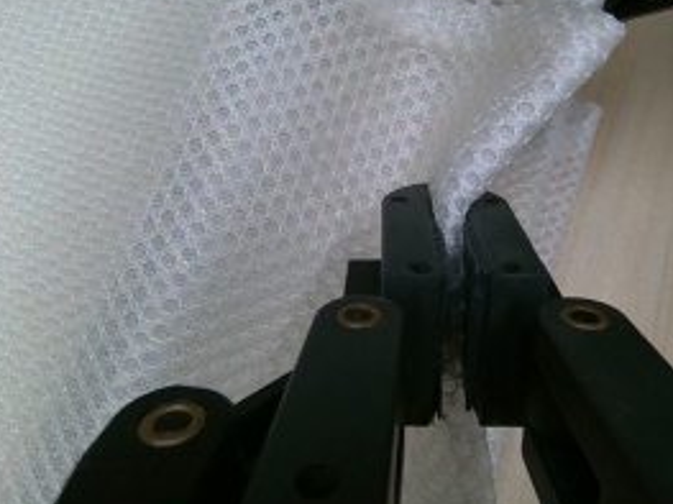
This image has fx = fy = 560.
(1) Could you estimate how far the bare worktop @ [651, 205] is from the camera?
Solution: 15.6 cm
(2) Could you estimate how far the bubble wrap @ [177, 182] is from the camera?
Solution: 13.4 cm
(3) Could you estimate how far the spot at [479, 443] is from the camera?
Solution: 9.4 cm
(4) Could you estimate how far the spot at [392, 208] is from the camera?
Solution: 10.1 cm
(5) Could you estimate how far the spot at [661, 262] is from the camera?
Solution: 15.1 cm
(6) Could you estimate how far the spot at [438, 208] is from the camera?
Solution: 10.1 cm
